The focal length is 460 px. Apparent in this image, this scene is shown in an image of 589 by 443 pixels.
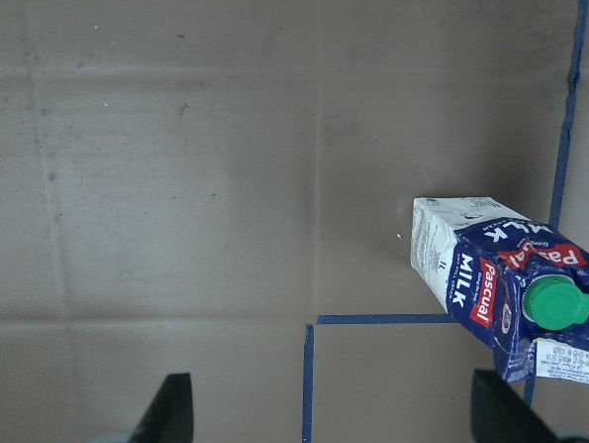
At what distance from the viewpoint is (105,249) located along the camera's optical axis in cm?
44.4

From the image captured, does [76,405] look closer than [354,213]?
No

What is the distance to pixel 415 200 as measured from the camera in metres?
0.437

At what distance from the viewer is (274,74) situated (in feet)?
1.339

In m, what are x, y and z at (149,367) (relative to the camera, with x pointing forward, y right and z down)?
(0.475, -0.149, 0.150)

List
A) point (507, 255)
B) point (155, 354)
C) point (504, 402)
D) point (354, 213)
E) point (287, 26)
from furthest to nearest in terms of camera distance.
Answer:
point (155, 354), point (354, 213), point (287, 26), point (507, 255), point (504, 402)

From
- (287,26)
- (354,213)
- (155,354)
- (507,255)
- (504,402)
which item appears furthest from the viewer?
(155,354)

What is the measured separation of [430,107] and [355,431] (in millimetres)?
345

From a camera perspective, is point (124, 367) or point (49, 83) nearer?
point (49, 83)

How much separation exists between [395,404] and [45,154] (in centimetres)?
42.9

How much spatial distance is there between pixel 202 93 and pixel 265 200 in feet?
0.368

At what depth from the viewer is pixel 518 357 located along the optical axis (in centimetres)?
27.2

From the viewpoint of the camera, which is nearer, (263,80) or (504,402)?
(504,402)

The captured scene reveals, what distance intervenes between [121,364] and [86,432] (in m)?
0.093

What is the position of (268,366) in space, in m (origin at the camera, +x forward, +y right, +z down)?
(0.477, -0.027, 0.149)

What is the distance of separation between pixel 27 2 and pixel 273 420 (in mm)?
461

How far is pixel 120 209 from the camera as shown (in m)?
0.434

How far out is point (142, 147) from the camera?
0.421m

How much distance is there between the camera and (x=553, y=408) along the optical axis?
501 mm

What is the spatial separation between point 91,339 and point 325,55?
0.358 meters

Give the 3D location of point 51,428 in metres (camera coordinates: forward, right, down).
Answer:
(0.491, -0.258, 0.221)

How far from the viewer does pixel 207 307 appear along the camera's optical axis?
0.460m

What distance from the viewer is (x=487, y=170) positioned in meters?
0.434
